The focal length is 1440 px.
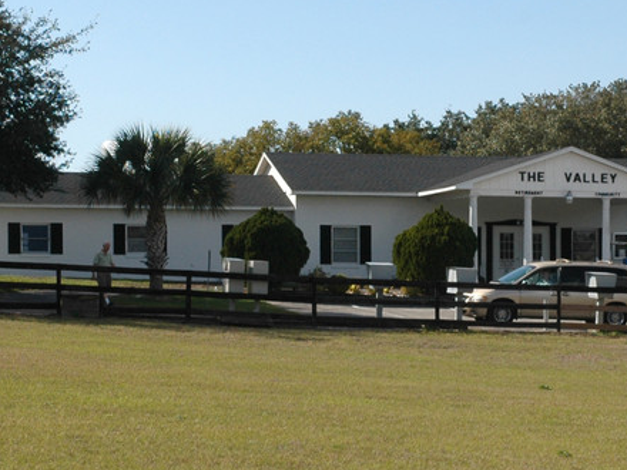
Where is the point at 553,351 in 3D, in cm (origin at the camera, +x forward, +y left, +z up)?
(2548, -426, -206)

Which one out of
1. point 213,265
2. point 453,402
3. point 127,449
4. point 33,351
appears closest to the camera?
point 127,449

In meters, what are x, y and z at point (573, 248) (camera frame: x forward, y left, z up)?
(49.73, -9.00, -0.44)

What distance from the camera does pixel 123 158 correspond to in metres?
41.3

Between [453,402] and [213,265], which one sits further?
[213,265]

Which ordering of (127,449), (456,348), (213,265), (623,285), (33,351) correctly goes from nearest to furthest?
(127,449) → (33,351) → (456,348) → (623,285) → (213,265)

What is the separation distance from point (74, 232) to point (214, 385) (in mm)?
32810

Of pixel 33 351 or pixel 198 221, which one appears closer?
pixel 33 351

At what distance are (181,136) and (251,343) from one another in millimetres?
17439

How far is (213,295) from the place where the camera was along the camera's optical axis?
1141 inches

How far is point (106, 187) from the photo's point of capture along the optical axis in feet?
136

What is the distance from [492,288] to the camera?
3253 cm

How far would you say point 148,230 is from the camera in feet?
138

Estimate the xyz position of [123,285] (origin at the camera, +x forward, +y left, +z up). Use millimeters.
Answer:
(41760, 5270, -1448)

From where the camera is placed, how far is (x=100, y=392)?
15850mm

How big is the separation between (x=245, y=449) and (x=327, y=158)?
40054 millimetres

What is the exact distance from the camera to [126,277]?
147ft

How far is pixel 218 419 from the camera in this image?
14.0 m

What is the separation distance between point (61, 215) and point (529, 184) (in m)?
15.4

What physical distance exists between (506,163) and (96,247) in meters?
13.9

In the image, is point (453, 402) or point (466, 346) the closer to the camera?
point (453, 402)

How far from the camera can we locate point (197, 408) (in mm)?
14816

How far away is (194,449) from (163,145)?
29616 millimetres
